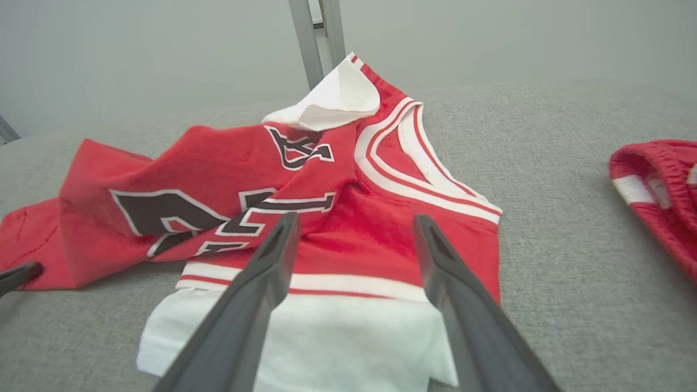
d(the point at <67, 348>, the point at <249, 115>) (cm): 27.8
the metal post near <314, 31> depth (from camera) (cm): 59.5
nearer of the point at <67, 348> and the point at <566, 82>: point at <67, 348>
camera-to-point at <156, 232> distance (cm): 16.0
